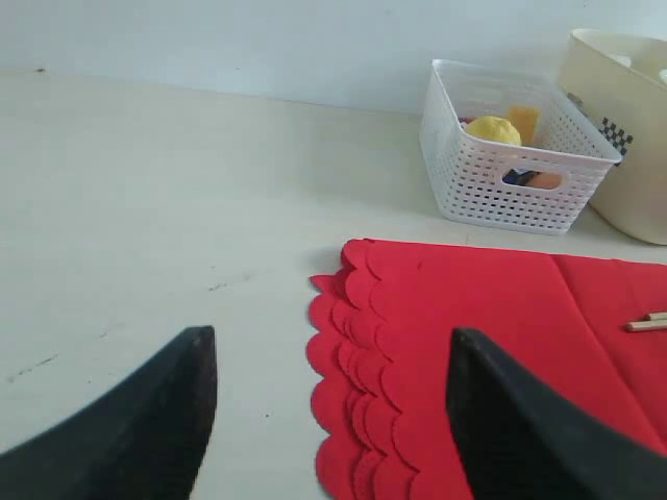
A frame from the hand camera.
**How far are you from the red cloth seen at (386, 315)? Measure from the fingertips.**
9.9 inches.

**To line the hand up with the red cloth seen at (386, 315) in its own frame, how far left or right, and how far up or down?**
1.5 inches to the right; 4.6 inches down.

